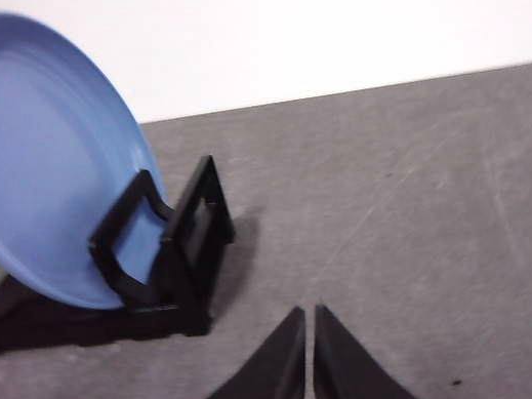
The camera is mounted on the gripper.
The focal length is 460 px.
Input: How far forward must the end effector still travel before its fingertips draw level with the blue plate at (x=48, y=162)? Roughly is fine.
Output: 8 inches
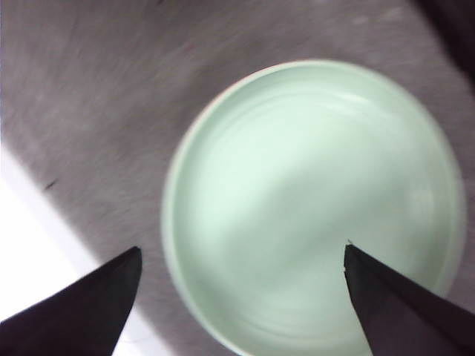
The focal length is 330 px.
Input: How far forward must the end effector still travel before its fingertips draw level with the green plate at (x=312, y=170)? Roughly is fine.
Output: 5 inches
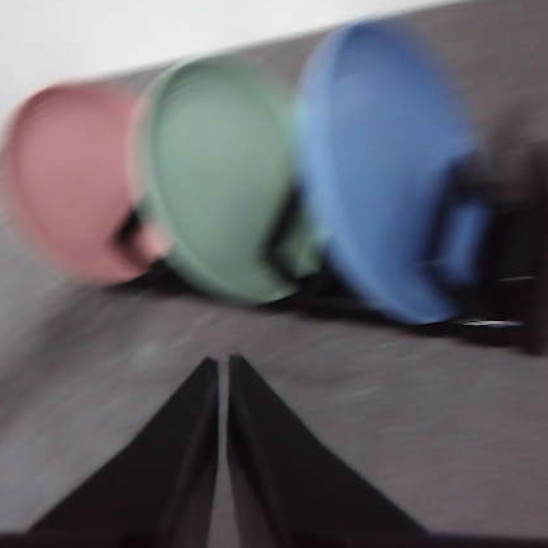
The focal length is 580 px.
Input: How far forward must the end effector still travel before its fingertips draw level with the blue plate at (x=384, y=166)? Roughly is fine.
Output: 11 inches
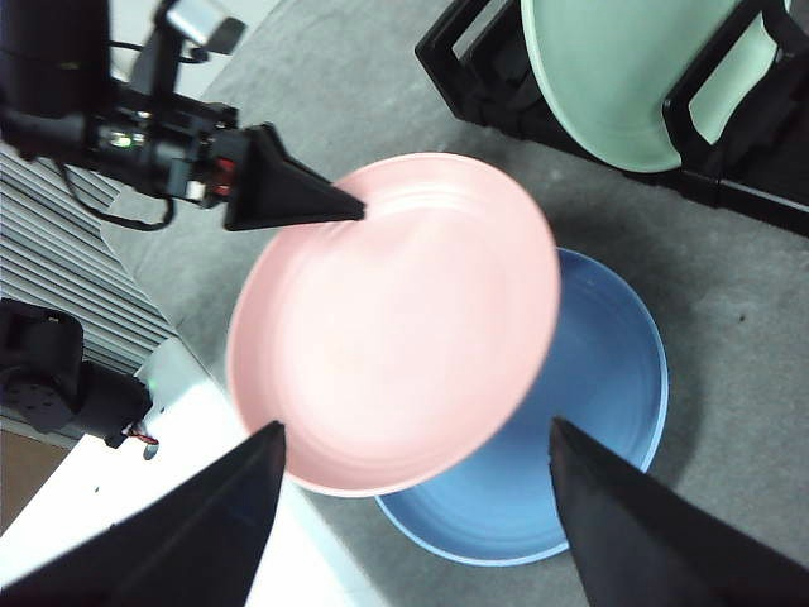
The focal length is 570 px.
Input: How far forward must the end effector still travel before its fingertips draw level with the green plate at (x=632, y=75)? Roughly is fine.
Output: 10 inches
